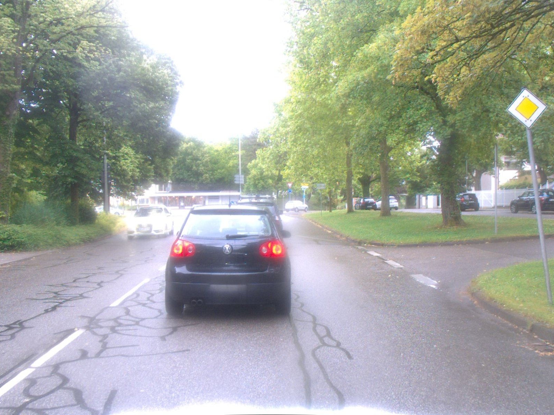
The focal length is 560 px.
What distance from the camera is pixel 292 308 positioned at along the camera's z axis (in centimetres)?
733

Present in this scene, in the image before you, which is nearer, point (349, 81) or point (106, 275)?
point (106, 275)

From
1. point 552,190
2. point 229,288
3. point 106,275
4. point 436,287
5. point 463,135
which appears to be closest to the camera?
point 229,288

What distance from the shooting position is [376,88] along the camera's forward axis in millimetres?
19508

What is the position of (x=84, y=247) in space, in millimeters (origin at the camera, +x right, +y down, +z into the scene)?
(-7216, 1441, 20846)

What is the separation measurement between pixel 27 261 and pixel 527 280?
13368 millimetres

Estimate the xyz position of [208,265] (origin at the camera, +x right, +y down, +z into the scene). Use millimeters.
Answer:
(-864, 702, 7090)

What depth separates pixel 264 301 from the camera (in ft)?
23.2

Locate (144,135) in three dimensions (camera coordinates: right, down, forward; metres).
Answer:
(-7.00, -3.63, 29.43)

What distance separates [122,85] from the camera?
97.2 feet

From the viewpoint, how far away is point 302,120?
110 feet

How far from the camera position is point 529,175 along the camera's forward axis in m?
56.1

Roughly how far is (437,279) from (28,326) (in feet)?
24.8

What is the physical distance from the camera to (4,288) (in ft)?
35.0

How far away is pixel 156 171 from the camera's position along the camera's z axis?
60793mm

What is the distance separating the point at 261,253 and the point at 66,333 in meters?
2.56

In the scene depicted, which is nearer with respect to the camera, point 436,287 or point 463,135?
point 436,287

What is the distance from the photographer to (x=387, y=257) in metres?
15.6

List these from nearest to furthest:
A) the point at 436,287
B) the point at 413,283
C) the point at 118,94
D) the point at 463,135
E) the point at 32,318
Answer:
the point at 32,318 < the point at 436,287 < the point at 413,283 < the point at 463,135 < the point at 118,94

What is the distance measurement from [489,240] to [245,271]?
1387 centimetres

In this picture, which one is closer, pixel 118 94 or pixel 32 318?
pixel 32 318

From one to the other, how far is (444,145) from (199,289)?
18.2 metres

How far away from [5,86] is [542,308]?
1735cm
